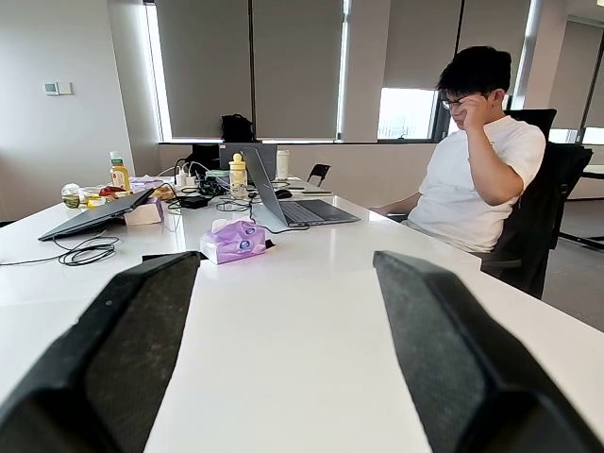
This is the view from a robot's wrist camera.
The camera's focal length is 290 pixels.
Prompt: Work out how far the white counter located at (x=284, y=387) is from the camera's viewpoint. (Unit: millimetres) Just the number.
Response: 300

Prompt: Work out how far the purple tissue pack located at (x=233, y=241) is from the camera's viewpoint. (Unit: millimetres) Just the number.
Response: 601

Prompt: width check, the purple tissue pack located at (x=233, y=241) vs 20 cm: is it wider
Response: no

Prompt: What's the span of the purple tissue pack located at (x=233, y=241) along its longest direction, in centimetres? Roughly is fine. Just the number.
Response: 15

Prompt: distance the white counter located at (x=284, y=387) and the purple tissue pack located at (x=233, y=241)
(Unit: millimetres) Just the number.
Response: 359

